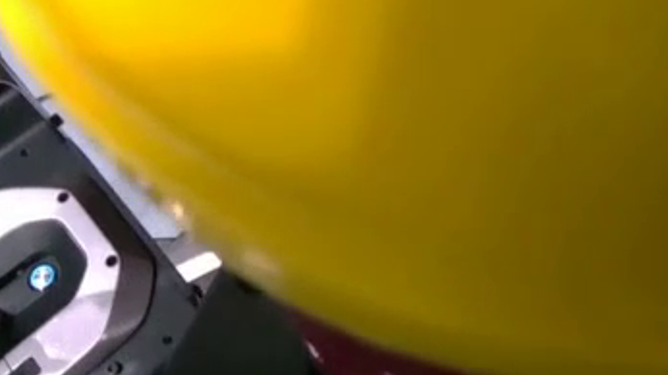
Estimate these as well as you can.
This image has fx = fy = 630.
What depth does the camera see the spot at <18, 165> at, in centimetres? The camera is 60.8 cm from the spot at <18, 165>.
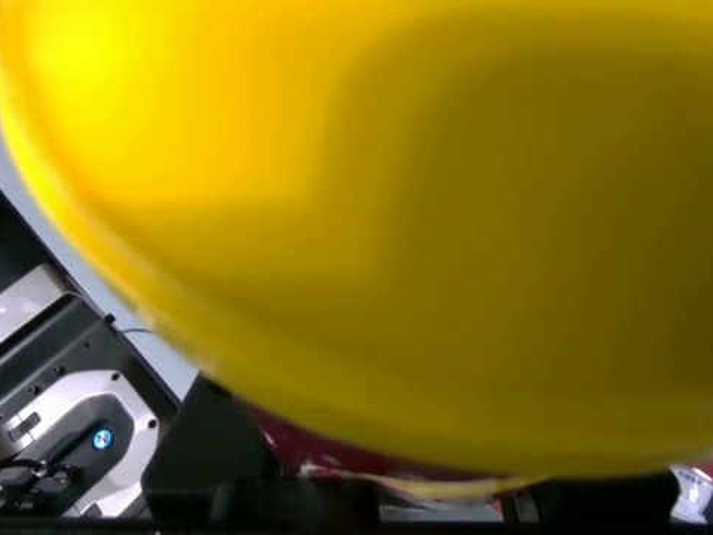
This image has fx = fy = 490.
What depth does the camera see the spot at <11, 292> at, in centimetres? The camera is 53.0 cm from the spot at <11, 292>.
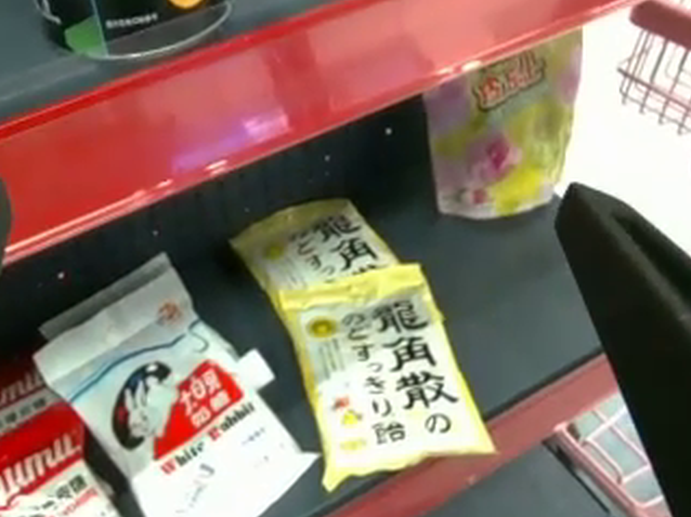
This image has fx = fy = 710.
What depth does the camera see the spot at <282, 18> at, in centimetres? The camera is 23.5 cm from the spot at <282, 18>.
